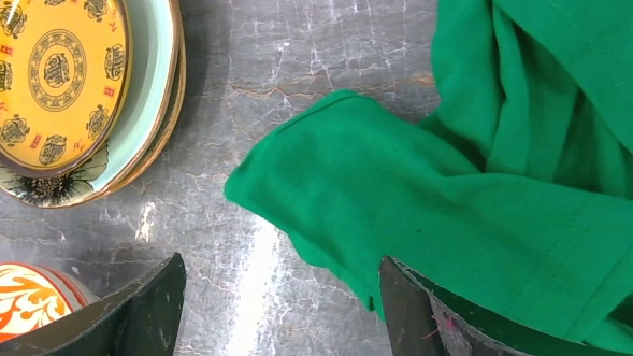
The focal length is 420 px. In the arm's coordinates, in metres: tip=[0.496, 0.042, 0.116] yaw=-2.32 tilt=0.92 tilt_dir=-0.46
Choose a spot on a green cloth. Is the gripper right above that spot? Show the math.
Green cloth: at (502, 197)
Where the gripper would land: (322, 253)
Gap right in the picture ≈ 0.078 m
Gap up in the picture ≈ 0.026 m
Picture right, in the arm's axes = (cos(yaw), sin(yaw)) = (cos(-2.32), sin(-2.32)) = (-0.681, -0.732)
Picture up, in the arm's axes = (-sin(yaw), cos(yaw)) = (0.732, -0.681)
Move = gap right × picture right + gap up × picture up = 0.078 × (-0.681, -0.732) + 0.026 × (0.732, -0.681) = (-0.034, -0.075) m
Goal = tip + move = (0.496, 0.042) + (-0.034, -0.075) = (0.462, -0.033) m
Length of the move = √((-0.034)² + (-0.075)²) = 0.082 m
Lined up (within 0.02 m)? 0.082 ≥ 0.02, so no
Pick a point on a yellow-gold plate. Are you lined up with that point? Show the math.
Yellow-gold plate: at (46, 69)
Where the gripper would land: (322, 253)
Gap right in the picture ≈ -0.202 m
Gap up in the picture ≈ 0.118 m
Picture right, in the arm's axes = (cos(yaw), sin(yaw)) = (cos(-2.32), sin(-2.32)) = (-0.681, -0.732)
Picture up, in the arm's axes = (-sin(yaw), cos(yaw)) = (0.732, -0.681)
Move = gap right × picture right + gap up × picture up = -0.202 × (-0.681, -0.732) + 0.118 × (0.732, -0.681) = (0.224, 0.068) m
Goal = tip + move = (0.496, 0.042) + (0.224, 0.068) = (0.720, 0.110) m
Length of the move = √(0.224² + 0.068²) = 0.234 m
Lined up (within 0.02 m)? 0.234 ≥ 0.02, so no
